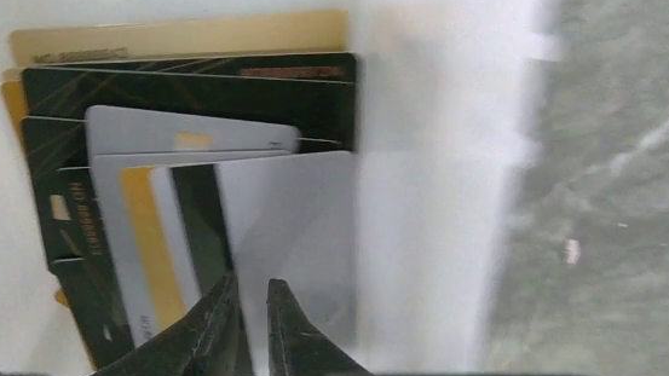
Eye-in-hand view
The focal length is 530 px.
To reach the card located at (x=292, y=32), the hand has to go right.
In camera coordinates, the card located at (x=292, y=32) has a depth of 0.134 m.
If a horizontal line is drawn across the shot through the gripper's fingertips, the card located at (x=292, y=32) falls above it.
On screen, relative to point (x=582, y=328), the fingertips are higher.
